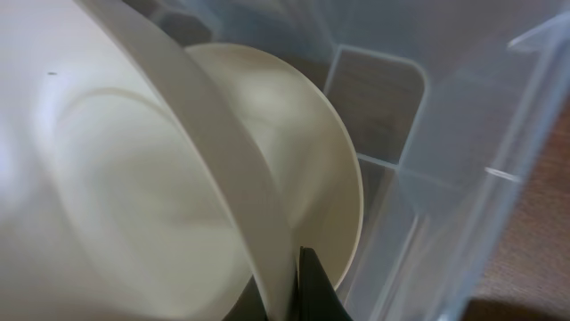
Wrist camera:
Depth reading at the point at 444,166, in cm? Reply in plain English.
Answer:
That's 20.4 cm.
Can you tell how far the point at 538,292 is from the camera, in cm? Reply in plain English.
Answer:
Close to 19.3 cm.
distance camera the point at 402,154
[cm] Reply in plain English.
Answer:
21.1 cm or so.
